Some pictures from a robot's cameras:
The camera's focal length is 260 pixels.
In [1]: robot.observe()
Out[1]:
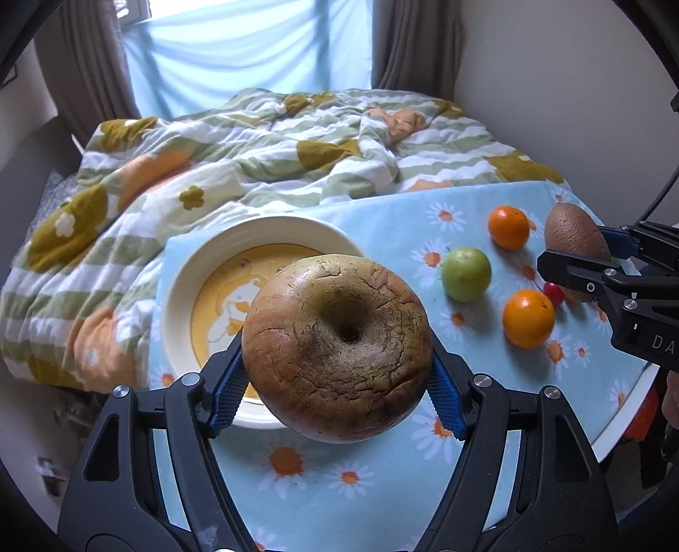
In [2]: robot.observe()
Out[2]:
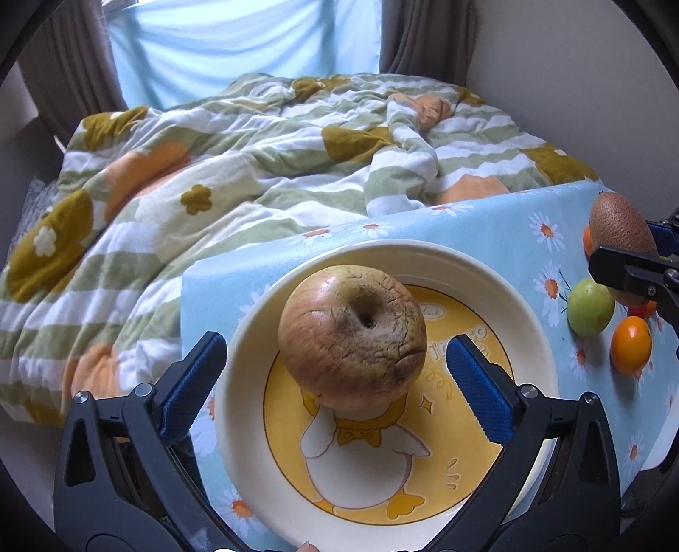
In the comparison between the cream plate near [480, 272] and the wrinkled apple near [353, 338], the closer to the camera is the wrinkled apple.
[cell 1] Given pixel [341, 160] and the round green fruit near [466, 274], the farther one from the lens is pixel [341, 160].
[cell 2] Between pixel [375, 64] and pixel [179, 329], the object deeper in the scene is pixel [375, 64].
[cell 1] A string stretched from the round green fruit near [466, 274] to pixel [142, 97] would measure 1586 millimeters.
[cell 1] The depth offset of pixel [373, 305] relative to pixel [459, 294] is -139 millimeters.
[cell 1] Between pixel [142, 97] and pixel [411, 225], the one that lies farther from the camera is pixel [142, 97].
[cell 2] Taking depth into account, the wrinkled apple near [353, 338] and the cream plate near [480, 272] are 104 millimeters apart.
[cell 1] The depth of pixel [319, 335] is 75 millimeters.
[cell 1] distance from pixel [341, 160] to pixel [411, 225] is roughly 395 millimeters
